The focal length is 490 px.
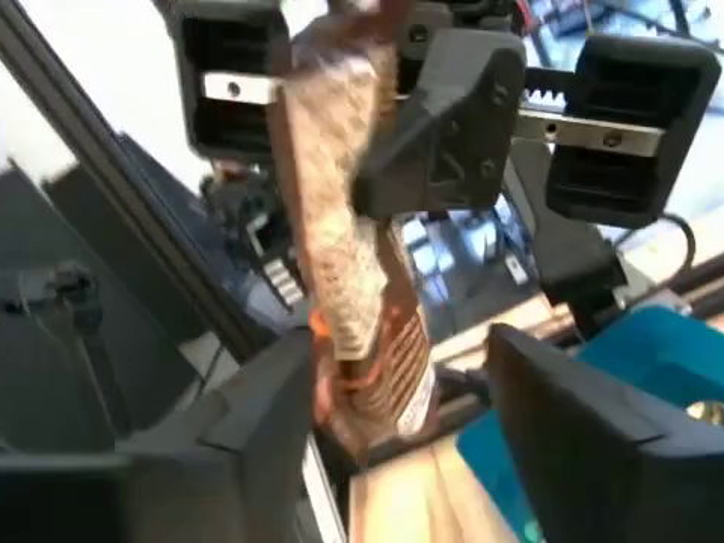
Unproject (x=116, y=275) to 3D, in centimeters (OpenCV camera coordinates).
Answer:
(-164.2, 2.5, 329.1)

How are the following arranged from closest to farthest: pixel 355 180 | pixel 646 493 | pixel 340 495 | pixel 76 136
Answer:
pixel 646 493 < pixel 355 180 < pixel 76 136 < pixel 340 495

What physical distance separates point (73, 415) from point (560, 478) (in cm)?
310.2

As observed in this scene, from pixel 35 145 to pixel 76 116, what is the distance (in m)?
3.297

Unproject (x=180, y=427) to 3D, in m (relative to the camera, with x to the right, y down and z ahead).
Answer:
(-0.024, 0.020, 0.064)

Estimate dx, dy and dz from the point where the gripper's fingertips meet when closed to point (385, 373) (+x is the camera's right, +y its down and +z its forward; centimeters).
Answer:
(-0.5, 0.9, 2.0)

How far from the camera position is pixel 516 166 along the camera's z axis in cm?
51.5

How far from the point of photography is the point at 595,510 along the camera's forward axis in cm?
7.4

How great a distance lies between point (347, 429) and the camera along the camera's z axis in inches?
5.23

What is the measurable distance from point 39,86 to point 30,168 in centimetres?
332.8

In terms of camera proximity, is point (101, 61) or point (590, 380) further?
point (101, 61)

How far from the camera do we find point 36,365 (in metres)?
2.592

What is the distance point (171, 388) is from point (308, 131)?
344.5 cm

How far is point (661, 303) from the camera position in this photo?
51.0cm

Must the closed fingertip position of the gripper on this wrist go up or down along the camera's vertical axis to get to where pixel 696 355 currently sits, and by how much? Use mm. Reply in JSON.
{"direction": "down", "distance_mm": 64}

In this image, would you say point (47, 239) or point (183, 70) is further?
point (47, 239)

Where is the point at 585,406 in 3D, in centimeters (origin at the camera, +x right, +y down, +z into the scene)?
(3.4, 2.1, 7.5)

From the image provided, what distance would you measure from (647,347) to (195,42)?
51.6 cm

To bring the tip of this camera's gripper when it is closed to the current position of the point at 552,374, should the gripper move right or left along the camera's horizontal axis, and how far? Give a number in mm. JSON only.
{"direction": "right", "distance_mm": 22}

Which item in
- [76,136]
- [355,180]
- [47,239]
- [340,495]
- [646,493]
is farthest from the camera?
[47,239]

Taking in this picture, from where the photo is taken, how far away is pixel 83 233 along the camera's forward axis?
3211 mm

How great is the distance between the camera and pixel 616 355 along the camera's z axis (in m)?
0.512

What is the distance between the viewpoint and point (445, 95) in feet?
0.465

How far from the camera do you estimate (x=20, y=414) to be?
243.7cm

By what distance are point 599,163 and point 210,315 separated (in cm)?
43.7

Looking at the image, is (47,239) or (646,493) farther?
(47,239)

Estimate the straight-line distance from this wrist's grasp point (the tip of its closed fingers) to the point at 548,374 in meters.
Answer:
0.031
